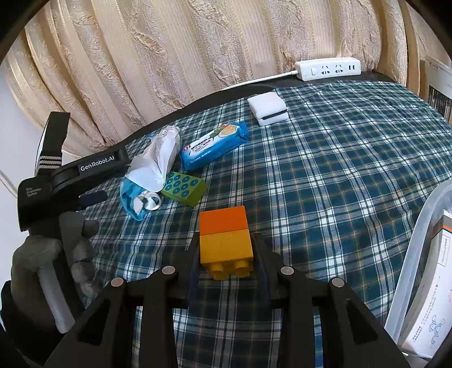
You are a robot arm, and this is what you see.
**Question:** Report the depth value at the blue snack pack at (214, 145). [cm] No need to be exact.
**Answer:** The blue snack pack at (214, 145) sits about 20 centimeters away.

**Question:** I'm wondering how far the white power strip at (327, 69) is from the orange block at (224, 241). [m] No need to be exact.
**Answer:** Estimated: 0.43 meters.

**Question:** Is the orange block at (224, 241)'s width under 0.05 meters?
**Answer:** yes

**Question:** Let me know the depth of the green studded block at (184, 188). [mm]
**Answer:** Looks like 183 millimeters.

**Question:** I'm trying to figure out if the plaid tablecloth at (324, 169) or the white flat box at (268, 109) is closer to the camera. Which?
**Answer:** The plaid tablecloth, I think.

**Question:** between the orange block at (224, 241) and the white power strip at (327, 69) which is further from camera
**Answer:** The white power strip is the more distant one.

